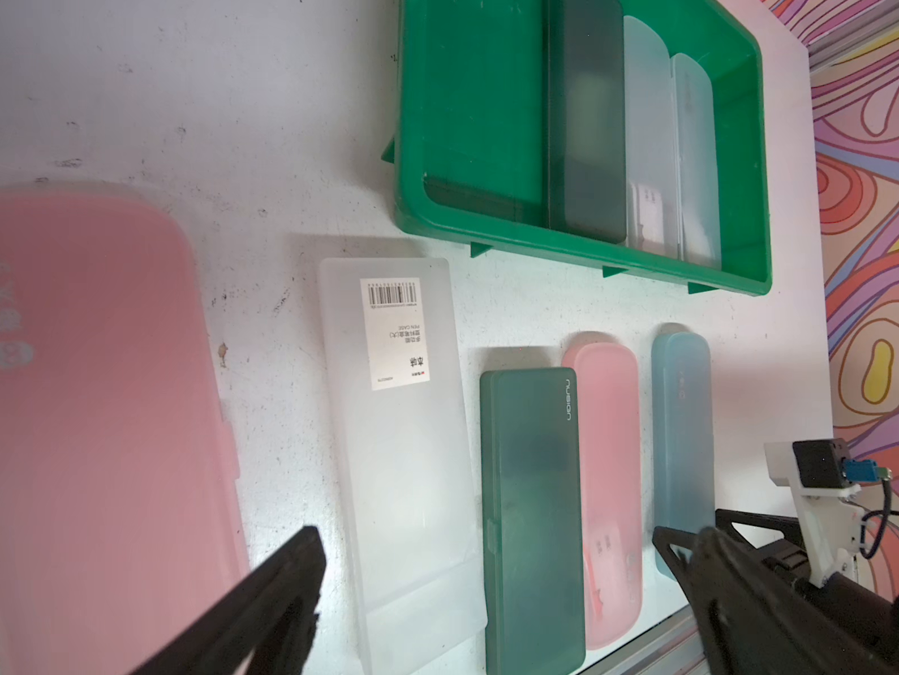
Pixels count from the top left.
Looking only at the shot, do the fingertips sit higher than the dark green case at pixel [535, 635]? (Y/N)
Y.
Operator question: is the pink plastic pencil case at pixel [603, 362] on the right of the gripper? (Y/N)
Y
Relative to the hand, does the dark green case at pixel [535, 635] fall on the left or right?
Right, I think.
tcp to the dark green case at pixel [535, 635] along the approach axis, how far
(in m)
Still 0.077 m.
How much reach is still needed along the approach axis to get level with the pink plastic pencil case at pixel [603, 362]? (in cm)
I'd say 19.9 cm.
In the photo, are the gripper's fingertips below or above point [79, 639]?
In the photo, the gripper's fingertips are above point [79, 639].
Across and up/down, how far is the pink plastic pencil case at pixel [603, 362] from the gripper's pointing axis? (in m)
Shift 0.079 m right and 0.068 m down.
